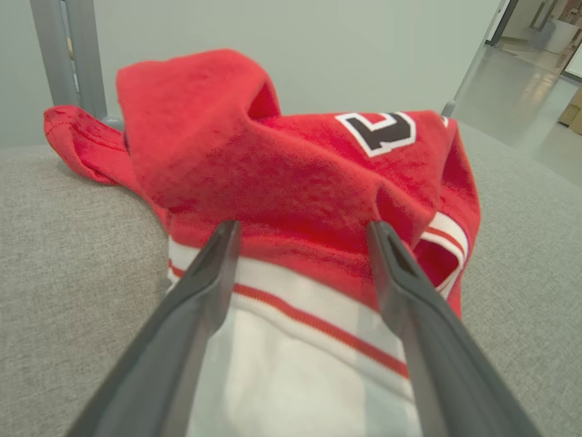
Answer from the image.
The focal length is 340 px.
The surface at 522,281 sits 10.1in from the camera.
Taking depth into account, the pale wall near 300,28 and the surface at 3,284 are 25.4in apart.
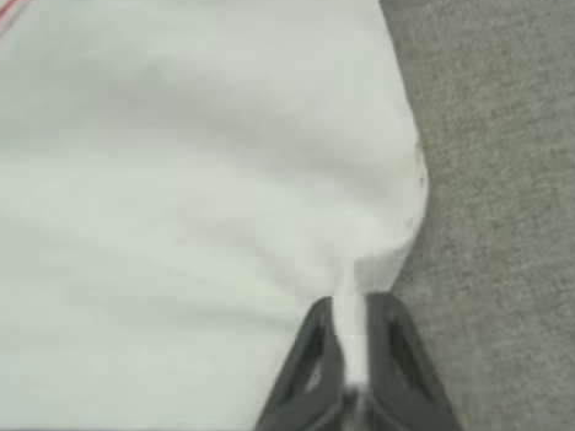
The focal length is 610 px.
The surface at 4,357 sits 4.2in from the camera.
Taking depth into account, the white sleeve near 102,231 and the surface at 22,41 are 1.6in apart.
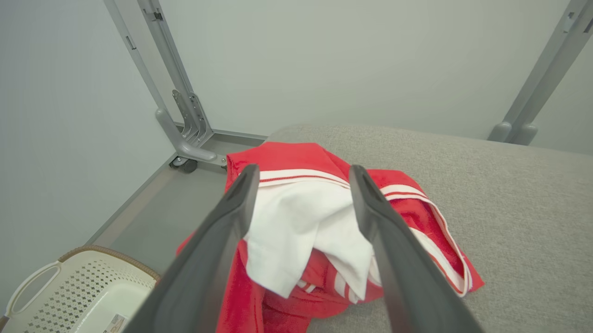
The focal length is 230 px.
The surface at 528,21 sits 16.5in from the camera.
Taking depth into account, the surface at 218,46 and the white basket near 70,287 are 27.8in apart.
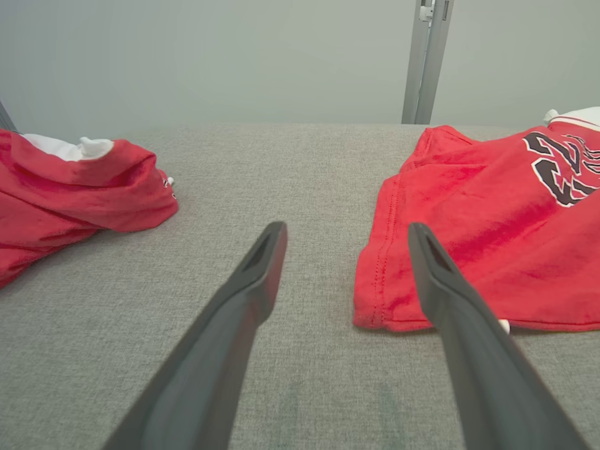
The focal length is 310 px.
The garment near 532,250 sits 7.5in from the camera.
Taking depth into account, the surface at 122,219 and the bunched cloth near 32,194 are 2.3in apart.
